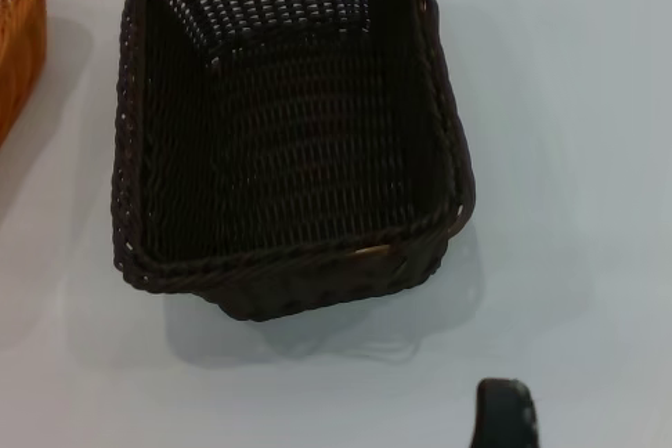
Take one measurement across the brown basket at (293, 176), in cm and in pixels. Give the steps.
Real size ~ 19.2 cm
Edge pixels: (116, 129), (454, 104)
Apparent size = sqrt((454 - 116)**2 + (129 - 104)**2) = 339 px
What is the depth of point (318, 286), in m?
0.48
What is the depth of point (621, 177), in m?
0.57
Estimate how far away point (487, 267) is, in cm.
53.3
